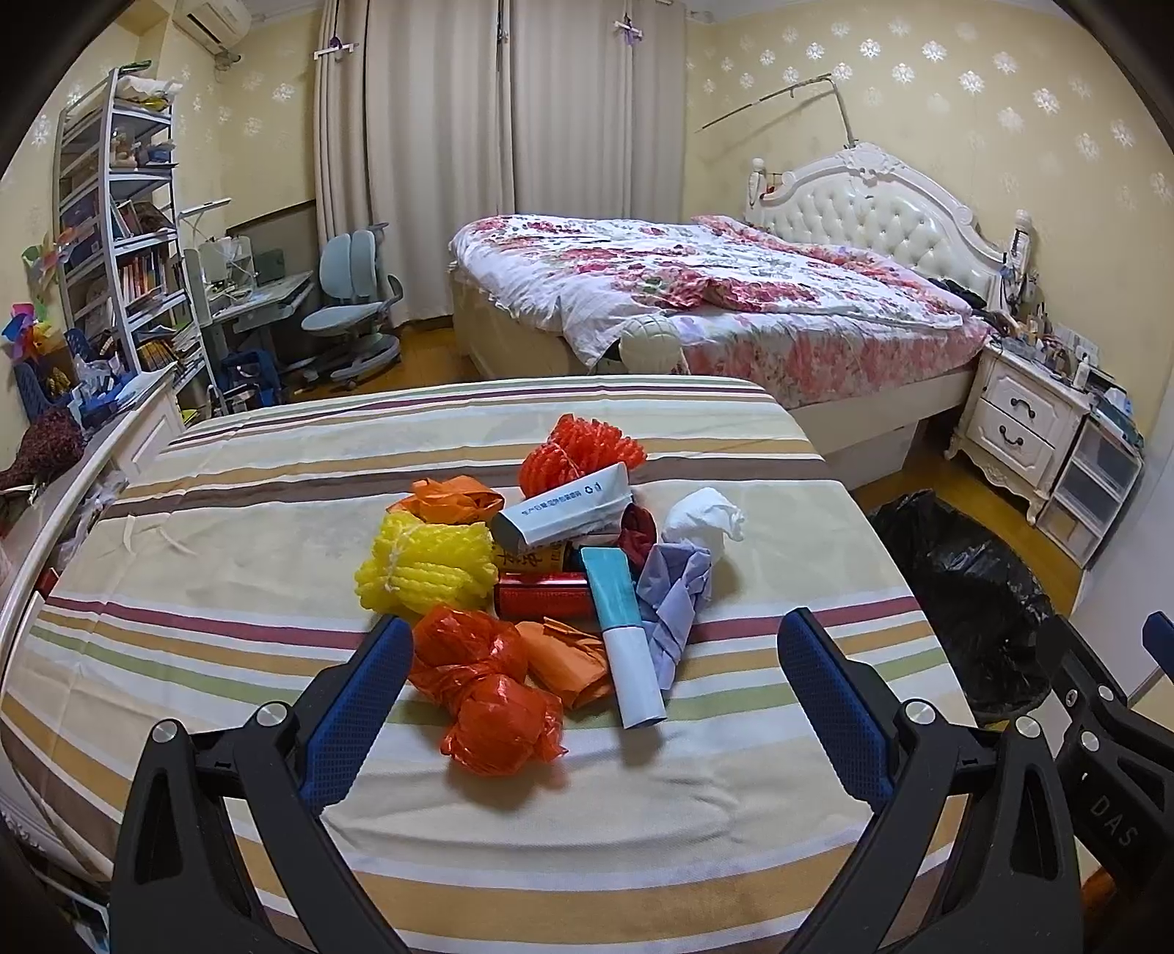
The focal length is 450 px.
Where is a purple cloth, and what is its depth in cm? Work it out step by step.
Location: (674, 581)
Edges: (638, 601), (692, 623)
Size in the image = √((692 - 638)² + (623 - 601)²) = 58 px
Physical size ≈ 2.8 cm
Distance from the camera = focal length × physical size / size in the image = 450 × 2.8 / 58 = 21.7 cm
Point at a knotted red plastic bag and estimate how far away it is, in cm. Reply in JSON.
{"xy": [470, 664], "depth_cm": 16.9}
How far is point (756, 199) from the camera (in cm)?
240.5
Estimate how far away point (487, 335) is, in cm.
167.3
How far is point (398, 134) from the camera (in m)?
1.83
